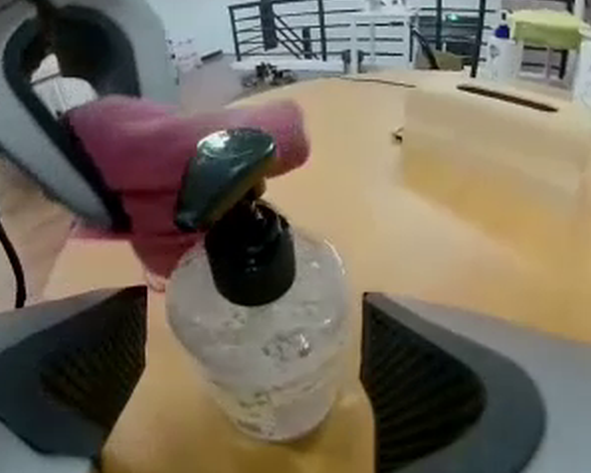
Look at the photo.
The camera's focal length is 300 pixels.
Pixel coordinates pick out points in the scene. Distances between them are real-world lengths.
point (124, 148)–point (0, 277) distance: 194.5 cm
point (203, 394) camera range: 19.2 cm
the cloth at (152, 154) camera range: 9.1 cm
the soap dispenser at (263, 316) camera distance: 8.8 cm
